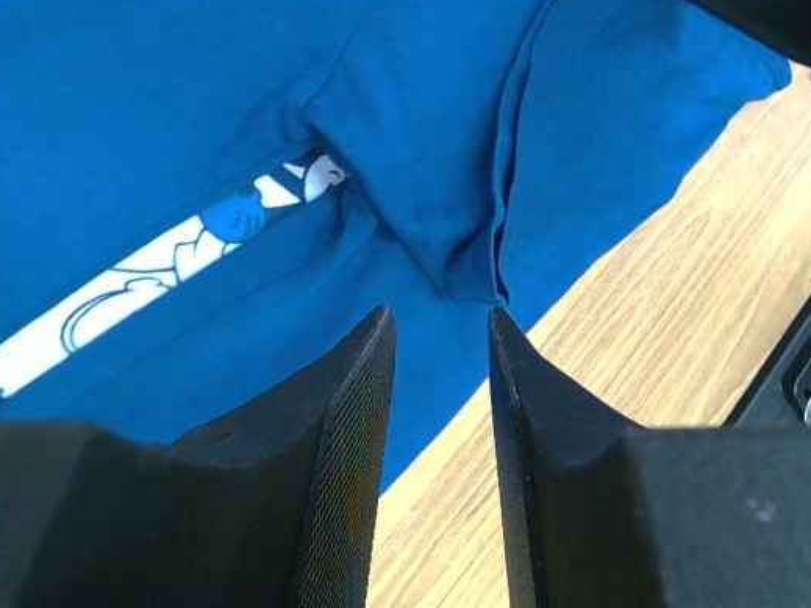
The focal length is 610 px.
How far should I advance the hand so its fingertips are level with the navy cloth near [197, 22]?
It's 8.3 centimeters.
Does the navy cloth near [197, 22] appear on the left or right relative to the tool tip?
Left, no doubt.
